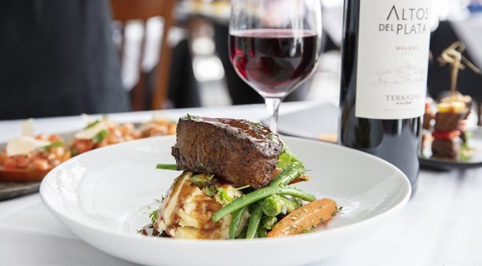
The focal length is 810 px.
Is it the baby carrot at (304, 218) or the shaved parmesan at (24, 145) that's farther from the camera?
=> shaved parmesan
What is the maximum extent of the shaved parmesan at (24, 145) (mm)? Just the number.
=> 42
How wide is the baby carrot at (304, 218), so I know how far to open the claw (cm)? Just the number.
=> 1.7
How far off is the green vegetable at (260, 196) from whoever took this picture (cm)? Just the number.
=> 58.7
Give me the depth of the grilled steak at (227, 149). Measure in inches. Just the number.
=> 23.1
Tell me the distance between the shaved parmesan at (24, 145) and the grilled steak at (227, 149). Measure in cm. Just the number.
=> 25.3
